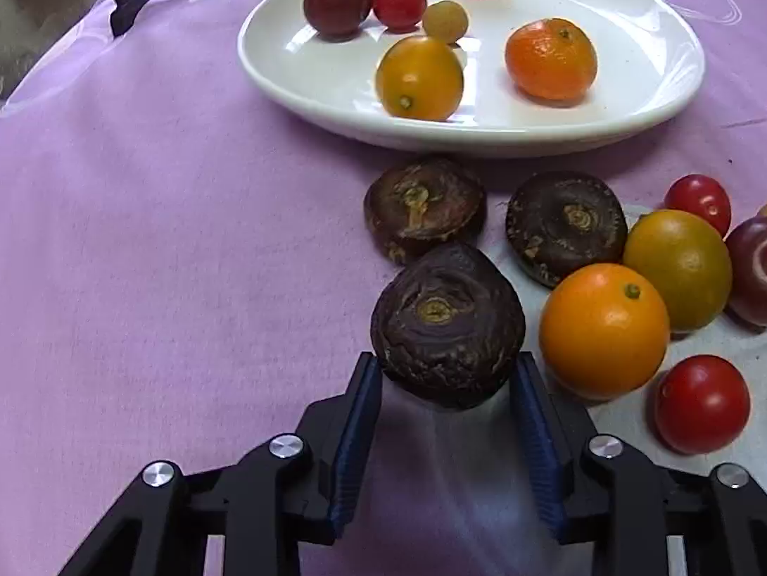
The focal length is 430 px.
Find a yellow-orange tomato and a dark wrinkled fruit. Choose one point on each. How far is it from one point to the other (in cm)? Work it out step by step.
Yellow-orange tomato: pixel (420, 78), depth ≈ 14.8 cm
Dark wrinkled fruit: pixel (448, 335), depth ≈ 11.1 cm
Gap across the image ≈ 8.6 cm
Depth gap = 14.8 - 11.1 = 3.7 cm
Total distance = √(gap across the image² + depth gap²) = √(8.6² + 3.7²) = 9.4 cm
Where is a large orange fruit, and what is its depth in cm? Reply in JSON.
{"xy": [603, 332], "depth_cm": 9.9}
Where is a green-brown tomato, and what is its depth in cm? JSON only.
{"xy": [677, 268], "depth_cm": 11.4}
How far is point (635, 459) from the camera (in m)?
0.071
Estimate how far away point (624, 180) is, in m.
0.171
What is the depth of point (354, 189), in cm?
16.6
